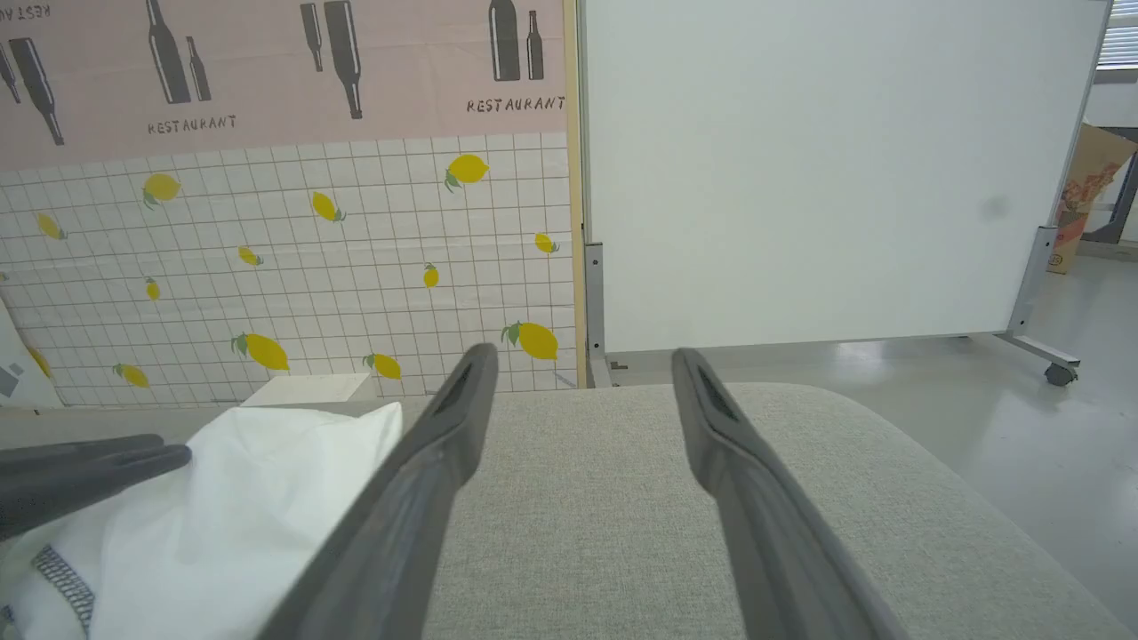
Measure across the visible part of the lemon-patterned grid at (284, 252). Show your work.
Real span ≈ 48.2 cm
Endpoints: (280, 146), (290, 374)
Span in pixels = √((290 - 280)² + (374 - 146)²) = 228 px
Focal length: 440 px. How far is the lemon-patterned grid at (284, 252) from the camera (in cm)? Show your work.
Depth = focal length × real span / span in pixels = 440 × 48.2 / 228 = 93.0 cm
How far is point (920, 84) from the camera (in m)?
0.902
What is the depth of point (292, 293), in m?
0.900
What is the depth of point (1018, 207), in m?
0.995
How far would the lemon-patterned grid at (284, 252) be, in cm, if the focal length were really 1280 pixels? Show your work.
Depth = focal length × real span / span in pixels = 1280 × 48.2 / 228 = 270.6 cm
